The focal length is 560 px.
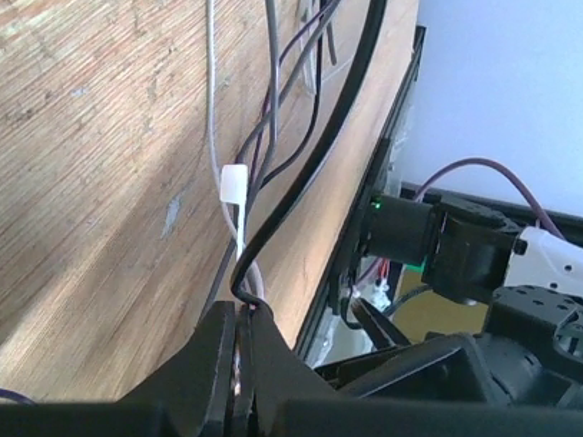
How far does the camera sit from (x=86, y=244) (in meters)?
0.14

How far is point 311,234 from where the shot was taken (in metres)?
0.40

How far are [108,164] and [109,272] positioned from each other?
0.03 m

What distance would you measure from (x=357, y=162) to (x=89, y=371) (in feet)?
1.28

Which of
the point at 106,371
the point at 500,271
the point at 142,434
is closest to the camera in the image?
the point at 142,434

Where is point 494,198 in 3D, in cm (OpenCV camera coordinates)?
(30.2, -2.9, 87.4)

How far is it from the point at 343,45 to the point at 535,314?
7.75 inches

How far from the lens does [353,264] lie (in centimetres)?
53.5

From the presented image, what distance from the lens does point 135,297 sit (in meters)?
0.18

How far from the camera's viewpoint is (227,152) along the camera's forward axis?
0.22 metres

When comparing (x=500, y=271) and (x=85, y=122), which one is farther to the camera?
(x=500, y=271)

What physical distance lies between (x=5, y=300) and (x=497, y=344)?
26.3 centimetres

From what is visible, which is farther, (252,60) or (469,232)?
(469,232)

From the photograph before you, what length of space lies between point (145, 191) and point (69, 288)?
0.04 metres

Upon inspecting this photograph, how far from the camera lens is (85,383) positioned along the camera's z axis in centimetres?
15.6

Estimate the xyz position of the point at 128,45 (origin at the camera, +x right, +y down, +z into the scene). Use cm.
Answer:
(-4.2, -4.5, 14.4)

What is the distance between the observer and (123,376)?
0.585 ft

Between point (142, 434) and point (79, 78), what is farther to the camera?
point (79, 78)

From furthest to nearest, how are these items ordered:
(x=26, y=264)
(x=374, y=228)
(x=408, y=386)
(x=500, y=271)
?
(x=374, y=228), (x=500, y=271), (x=408, y=386), (x=26, y=264)

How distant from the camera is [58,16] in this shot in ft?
0.39

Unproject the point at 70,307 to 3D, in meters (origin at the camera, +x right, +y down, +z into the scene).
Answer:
(-0.058, 0.023, 0.143)

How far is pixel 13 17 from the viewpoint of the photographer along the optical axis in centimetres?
10.5

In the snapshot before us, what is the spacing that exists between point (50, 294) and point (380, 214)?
44.7cm
